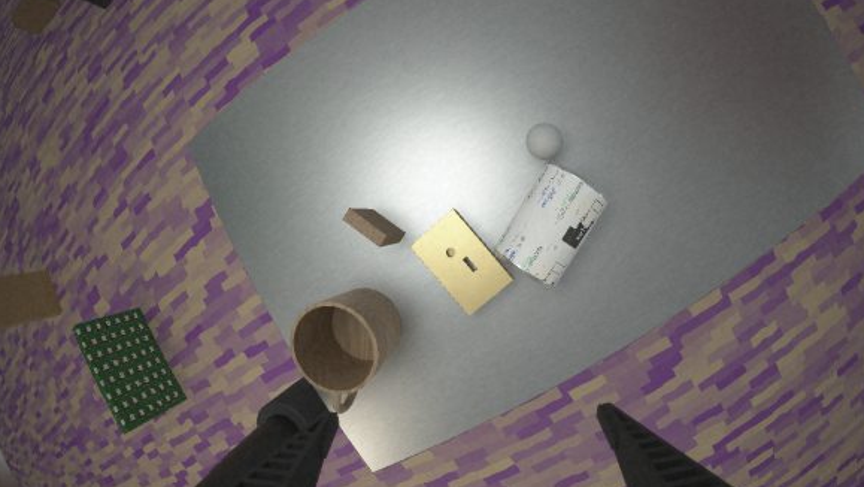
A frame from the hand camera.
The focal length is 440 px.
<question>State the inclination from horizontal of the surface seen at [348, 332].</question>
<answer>0°</answer>
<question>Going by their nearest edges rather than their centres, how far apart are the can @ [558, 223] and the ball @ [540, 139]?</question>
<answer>8 mm</answer>
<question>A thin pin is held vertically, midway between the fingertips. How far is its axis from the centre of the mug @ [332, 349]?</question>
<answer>169 mm</answer>
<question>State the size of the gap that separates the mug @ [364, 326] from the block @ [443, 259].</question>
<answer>63 mm</answer>
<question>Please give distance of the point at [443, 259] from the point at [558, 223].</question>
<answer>135 mm</answer>
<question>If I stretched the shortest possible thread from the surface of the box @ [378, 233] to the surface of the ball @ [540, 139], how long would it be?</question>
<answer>165 mm</answer>
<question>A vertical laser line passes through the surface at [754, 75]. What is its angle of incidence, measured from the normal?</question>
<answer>0°</answer>
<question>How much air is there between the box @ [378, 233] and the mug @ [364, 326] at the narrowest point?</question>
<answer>61 mm</answer>
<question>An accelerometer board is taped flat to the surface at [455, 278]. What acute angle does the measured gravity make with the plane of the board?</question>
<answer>90°</answer>
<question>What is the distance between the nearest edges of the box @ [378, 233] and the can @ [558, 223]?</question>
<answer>104 mm</answer>
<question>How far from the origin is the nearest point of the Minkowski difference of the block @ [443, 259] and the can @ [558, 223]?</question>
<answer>6 mm</answer>
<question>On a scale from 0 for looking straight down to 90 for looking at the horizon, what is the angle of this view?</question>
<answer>12°</answer>
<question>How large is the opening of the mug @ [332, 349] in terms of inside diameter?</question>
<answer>89 mm</answer>
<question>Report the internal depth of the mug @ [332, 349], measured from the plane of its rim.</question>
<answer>96 mm</answer>
